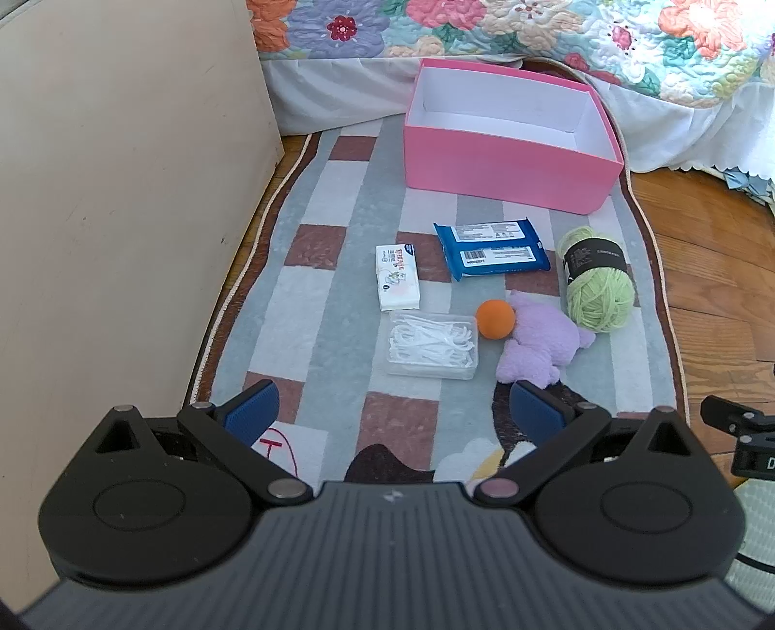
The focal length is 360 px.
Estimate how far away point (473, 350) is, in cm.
33.9
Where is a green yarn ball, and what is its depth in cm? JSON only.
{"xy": [598, 284], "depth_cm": 32.2}
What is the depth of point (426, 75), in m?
0.507
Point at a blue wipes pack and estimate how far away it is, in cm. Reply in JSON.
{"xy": [492, 249], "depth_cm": 40.1}
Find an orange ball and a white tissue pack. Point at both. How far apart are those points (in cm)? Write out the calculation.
Orange ball: pixel (494, 318), depth ≈ 35.7 cm
White tissue pack: pixel (397, 276), depth ≈ 38.8 cm
Difference across the image ≈ 10.7 cm
Depth difference = 38.8 − 35.7 = 3.1 cm
Straight-line distance = √(difference across the image² + depth difference²) = √(10.7² + 3.1²) = 11.1 cm
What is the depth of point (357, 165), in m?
0.518
